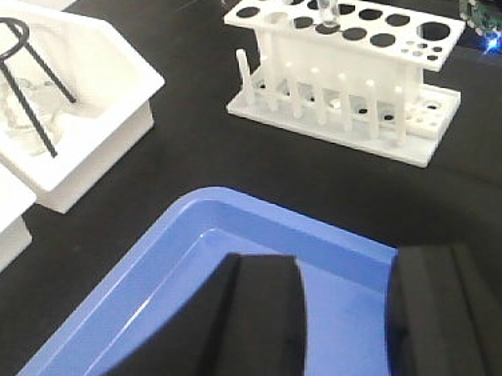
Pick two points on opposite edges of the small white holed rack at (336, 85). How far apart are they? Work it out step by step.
True size ≈ 13.6 cm
Opposite edges: (324, 139), (355, 0)
Apparent size = √((355 − 324)² + (139 − 0)²) = 142 px
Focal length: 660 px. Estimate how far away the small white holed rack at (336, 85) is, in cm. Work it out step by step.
Depth = focal length × true size / apparent size = 660 × 13.6 / 142 = 63.2 cm
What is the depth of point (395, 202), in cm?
56.3
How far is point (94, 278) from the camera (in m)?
0.528
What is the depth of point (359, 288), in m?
0.500
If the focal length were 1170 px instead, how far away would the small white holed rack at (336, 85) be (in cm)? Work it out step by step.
Depth = focal length × true size / apparent size = 1170 × 13.6 / 142 = 112.1 cm
